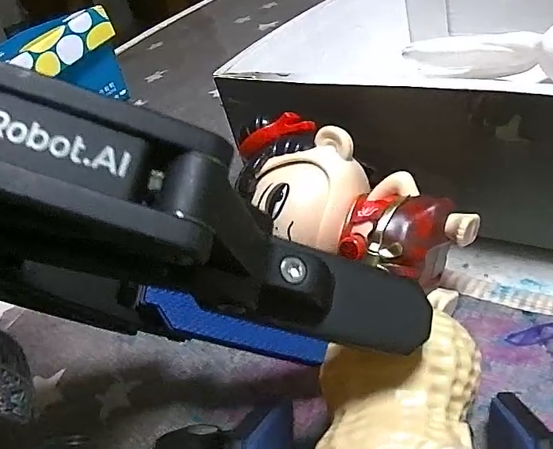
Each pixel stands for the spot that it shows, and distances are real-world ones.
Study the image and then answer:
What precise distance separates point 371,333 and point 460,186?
0.102m

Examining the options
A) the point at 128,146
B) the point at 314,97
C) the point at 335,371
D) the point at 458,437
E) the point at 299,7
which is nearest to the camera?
the point at 128,146

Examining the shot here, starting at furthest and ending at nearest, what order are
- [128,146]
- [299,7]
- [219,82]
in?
[299,7]
[219,82]
[128,146]

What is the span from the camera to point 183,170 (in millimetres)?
89

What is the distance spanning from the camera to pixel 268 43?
284 millimetres

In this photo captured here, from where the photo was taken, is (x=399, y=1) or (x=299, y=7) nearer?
(x=399, y=1)

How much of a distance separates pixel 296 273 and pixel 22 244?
0.055 m

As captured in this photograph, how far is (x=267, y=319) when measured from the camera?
0.121 meters

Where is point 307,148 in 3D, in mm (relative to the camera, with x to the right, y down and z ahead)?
(11, -28, 209)

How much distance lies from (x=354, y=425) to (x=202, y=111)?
344 millimetres

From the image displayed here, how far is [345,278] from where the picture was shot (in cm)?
12.6

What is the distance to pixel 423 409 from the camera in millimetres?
120

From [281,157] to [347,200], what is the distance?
3.0 cm

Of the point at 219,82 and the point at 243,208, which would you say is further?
the point at 219,82

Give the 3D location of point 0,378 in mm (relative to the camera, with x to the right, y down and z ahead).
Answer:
(-62, 31, 113)

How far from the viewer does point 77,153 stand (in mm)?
82

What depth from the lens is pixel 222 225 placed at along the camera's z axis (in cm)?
9.5

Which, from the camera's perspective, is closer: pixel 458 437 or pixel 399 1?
pixel 458 437

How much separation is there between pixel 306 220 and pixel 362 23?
19.9 centimetres

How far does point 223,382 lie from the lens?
8.22 inches

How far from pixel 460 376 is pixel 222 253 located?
67 millimetres

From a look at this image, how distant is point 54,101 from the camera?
0.081 meters

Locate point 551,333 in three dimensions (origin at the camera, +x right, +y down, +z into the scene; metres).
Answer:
(0.092, 0.037, 0.177)
